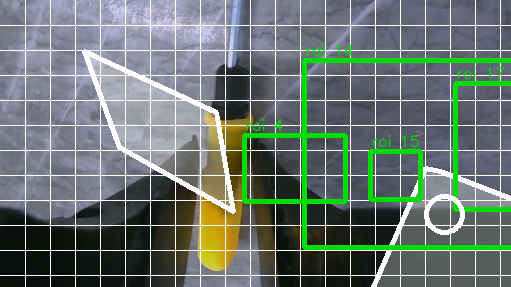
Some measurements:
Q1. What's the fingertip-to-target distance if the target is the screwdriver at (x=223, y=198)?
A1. 0.8 inches

